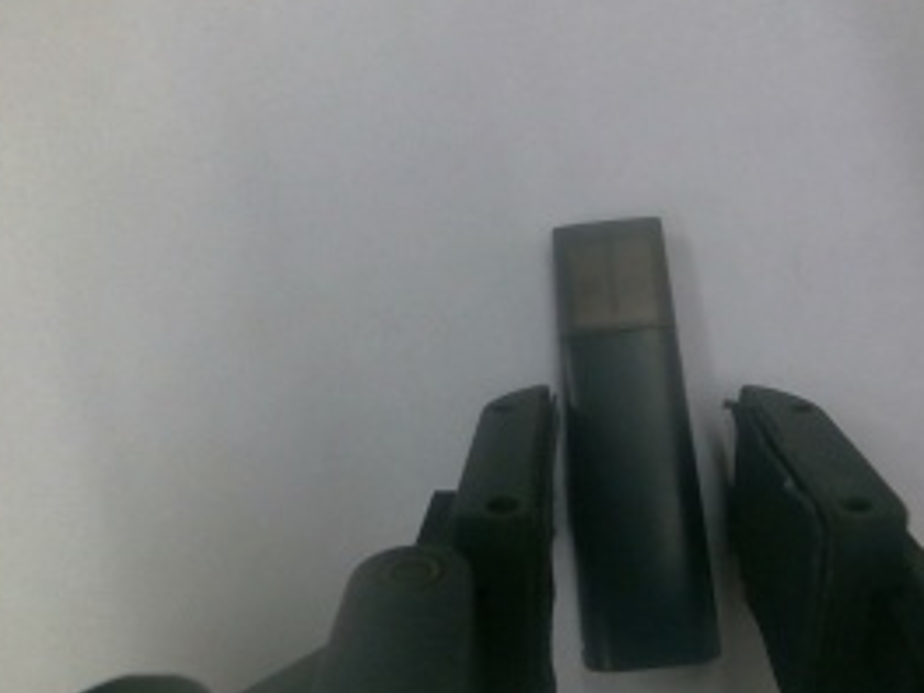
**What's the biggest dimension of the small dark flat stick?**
53 mm.

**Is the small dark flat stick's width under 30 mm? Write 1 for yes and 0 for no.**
1

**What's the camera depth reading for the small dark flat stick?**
89 mm.

